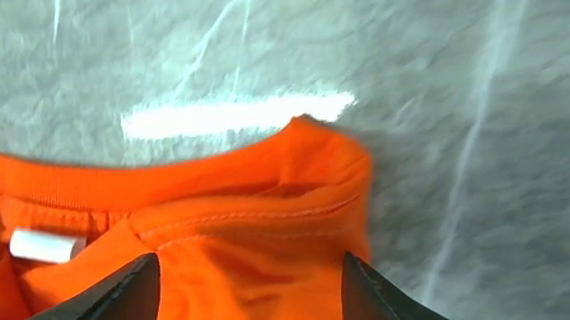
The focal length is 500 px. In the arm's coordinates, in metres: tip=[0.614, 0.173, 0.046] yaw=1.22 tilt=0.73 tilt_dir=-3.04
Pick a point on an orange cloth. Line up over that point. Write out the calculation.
Orange cloth: at (251, 227)
Spot straight below the gripper: (259, 256)
Offset right in the picture: about -0.002 m
Offset up in the picture: about 0.010 m
Picture right, in the arm's axes = (cos(yaw), sin(yaw)) = (cos(1.22), sin(1.22)) = (0.344, 0.939)
Picture up, in the arm's axes = (-sin(yaw), cos(yaw)) = (-0.939, 0.344)
Move = offset right * picture right + offset up * picture up = -0.002 * (0.344, 0.939) + 0.010 * (-0.939, 0.344) = (-0.010, 0.002) m
Target = tip + move = (0.614, 0.173) + (-0.010, 0.002) = (0.604, 0.175) m
Length of the move = sqrt((-0.010)^2 + 0.002^2) = 0.010 m
Lined up already (within 0.02 m)? 0.010 < 0.02, so yes
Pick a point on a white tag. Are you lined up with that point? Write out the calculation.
White tag: at (31, 244)
Spot straight below the gripper: (259, 256)
Offset right in the picture: about -0.094 m
Offset up in the picture: about -0.006 m (measured parallel to the ground, though from here the point appears above the landing spot)
Picture right, in the arm's axes = (cos(yaw), sin(yaw)) = (cos(1.22), sin(1.22)) = (0.344, 0.939)
Picture up, in the arm's axes = (-sin(yaw), cos(yaw)) = (-0.939, 0.344)
Move = offset right * picture right + offset up * picture up = -0.094 * (0.344, 0.939) + (-0.006) * (-0.939, 0.344) = (-0.027, -0.090) m
Target = tip + move = (0.614, 0.173) + (-0.027, -0.090) = (0.587, 0.083) m
Length of the move = sqrt((-0.027)^2 + (-0.090)^2) = 0.094 m
Lined up (within 0.02 m)? 0.094 >= 0.02, so no
